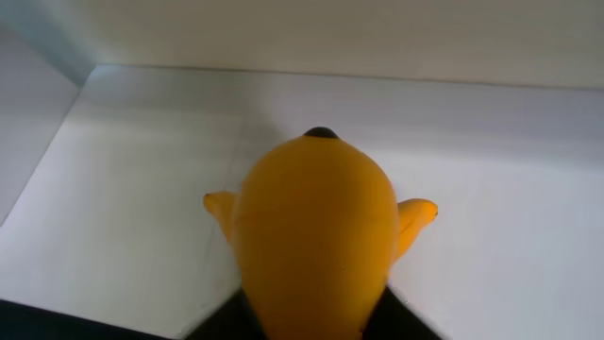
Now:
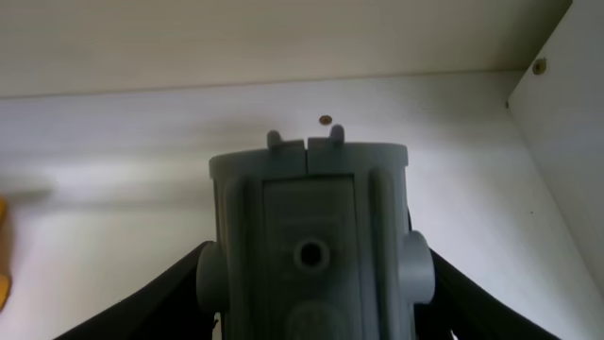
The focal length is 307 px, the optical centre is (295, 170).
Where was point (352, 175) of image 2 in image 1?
out of view
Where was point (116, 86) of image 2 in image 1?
[404, 74]
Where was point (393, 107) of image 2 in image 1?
out of view
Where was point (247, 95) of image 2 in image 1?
[543, 99]
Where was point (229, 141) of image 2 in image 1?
[539, 146]
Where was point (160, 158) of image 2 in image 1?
[472, 154]
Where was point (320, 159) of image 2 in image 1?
moved
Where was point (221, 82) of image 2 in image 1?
[512, 82]
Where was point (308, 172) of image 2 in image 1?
moved
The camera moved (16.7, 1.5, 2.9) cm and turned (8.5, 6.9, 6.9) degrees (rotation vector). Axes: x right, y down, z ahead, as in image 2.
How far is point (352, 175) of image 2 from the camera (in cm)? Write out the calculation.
Match in image 1: out of view, so can't triangulate
Estimated depth ≈ 7.3 cm
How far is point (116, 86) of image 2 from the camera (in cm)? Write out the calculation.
Match in image 1: (404, 74)
Lens distortion: small
Without the rotation = (404, 74) rotated by (-8.5, -6.9, -6.9) degrees = (352, 115)
Shift in x = 352 - 116 = 236 px
Pixels from centre = 352 - 295 = 57 px
Depth = (focal length * move right - pixels from centre * move ahead) / shift = (307 * 16.7 - 57 * 2.9) / 236 = (5126.9 - 165.3) / 236 = 4961.6 / 236 = 21.0 cm
